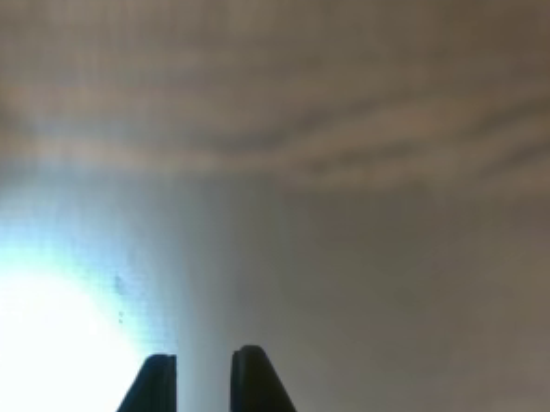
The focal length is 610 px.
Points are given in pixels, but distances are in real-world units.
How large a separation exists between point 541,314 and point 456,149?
102 millimetres

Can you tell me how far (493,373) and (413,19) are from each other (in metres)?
0.191

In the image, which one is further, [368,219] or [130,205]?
[368,219]

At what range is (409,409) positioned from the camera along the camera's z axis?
0.345 metres

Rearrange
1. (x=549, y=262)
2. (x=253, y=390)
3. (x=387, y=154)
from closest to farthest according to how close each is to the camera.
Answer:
1. (x=253, y=390)
2. (x=387, y=154)
3. (x=549, y=262)

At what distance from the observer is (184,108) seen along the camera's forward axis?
0.290m

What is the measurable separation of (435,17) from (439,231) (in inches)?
4.14

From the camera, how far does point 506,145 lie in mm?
318

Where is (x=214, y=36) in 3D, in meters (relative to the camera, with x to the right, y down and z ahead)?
(-0.029, -0.081, 0.284)

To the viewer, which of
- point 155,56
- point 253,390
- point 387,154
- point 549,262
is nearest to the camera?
point 253,390

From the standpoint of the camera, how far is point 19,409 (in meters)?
0.313

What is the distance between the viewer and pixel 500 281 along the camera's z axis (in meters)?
0.335

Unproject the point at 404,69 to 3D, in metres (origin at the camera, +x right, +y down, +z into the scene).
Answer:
(0.061, -0.066, 0.302)

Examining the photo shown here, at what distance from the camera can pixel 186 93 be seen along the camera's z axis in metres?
0.288

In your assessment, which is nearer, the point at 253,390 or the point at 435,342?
the point at 253,390

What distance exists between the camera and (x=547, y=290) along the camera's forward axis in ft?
1.115

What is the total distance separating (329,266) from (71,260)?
132 mm

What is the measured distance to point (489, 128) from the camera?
0.315 metres

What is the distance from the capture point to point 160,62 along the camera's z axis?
283mm

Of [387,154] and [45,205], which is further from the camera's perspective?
[387,154]

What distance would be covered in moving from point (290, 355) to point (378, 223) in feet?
0.273

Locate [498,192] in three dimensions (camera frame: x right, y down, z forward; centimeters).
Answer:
(11.0, -0.7, 32.3)

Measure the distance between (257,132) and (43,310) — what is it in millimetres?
144
